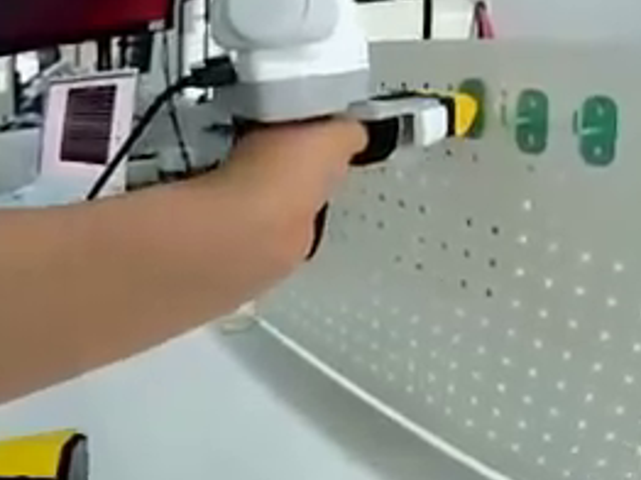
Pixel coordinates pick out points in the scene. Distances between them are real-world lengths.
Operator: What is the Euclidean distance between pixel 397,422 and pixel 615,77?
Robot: around 38.9 centimeters
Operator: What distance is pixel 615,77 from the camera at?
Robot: around 27.0 centimeters
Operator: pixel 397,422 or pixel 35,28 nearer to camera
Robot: pixel 397,422
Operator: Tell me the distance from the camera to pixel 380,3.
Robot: around 421.8 centimeters
